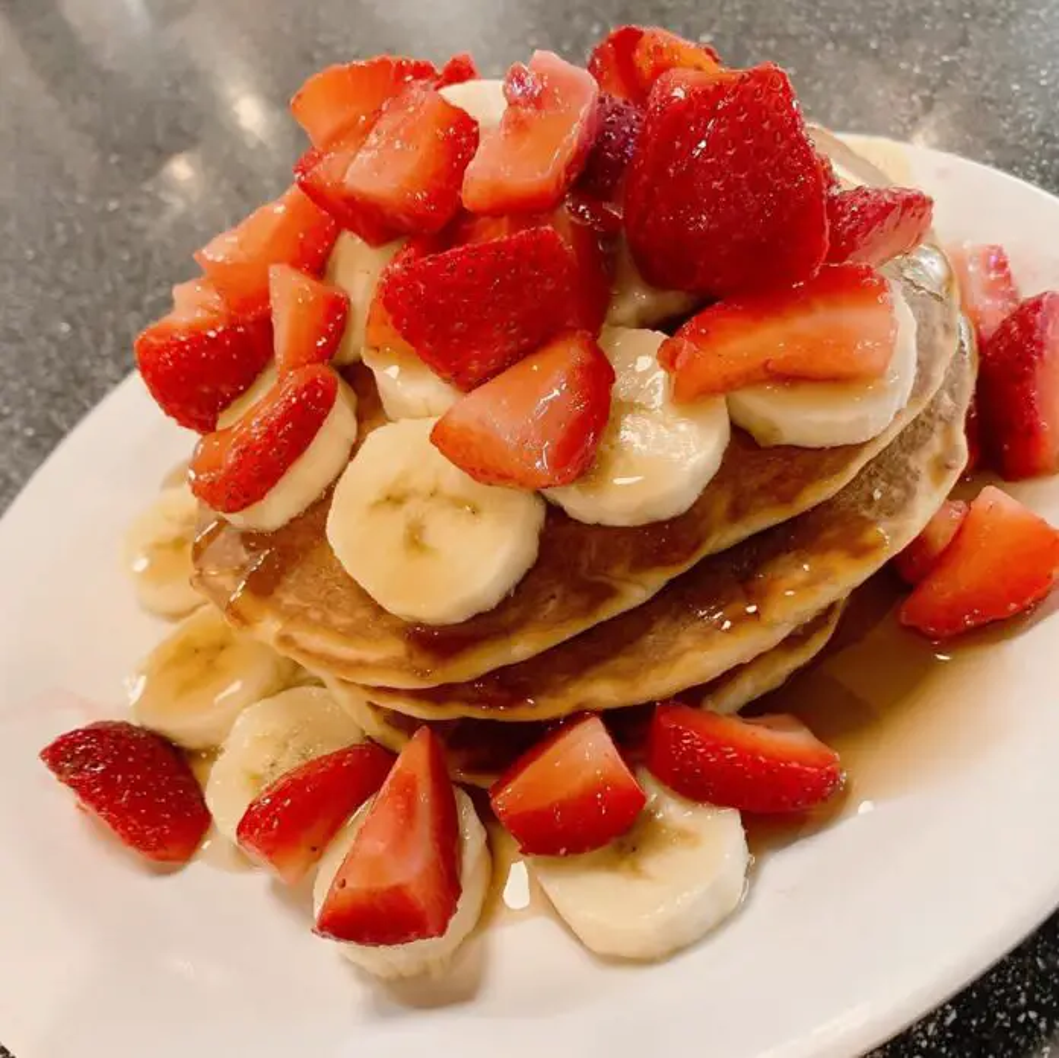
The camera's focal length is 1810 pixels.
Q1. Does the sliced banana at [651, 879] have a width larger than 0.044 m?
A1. No.

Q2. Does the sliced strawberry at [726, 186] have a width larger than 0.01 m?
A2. Yes.

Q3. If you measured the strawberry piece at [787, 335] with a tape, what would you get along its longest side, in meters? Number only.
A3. 0.034

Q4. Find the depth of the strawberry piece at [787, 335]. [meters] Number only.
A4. 0.264

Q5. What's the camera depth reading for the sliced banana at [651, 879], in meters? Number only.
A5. 0.270

